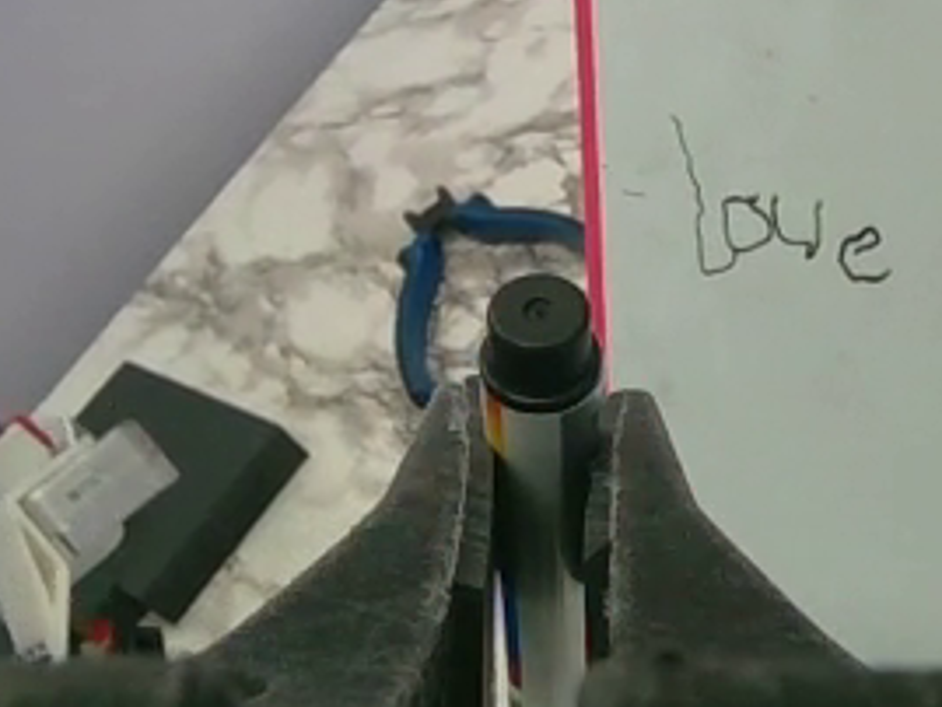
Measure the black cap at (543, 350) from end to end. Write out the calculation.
Real size ≈ 1.1 cm
Opposite edges: (536, 407), (552, 279)
Apparent size = √((552 − 536)² + (407 − 279)²) = 129 px
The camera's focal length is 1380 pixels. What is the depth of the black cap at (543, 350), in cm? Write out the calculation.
Depth = focal length × real size / apparent size = 1380 × 1.1 / 129 = 11.8 cm
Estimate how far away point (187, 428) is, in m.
0.677
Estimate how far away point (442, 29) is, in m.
0.907
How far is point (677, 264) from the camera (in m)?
0.398
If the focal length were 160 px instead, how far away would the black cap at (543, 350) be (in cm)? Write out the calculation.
Depth = focal length × real size / apparent size = 160 × 1.1 / 129 = 1.4 cm
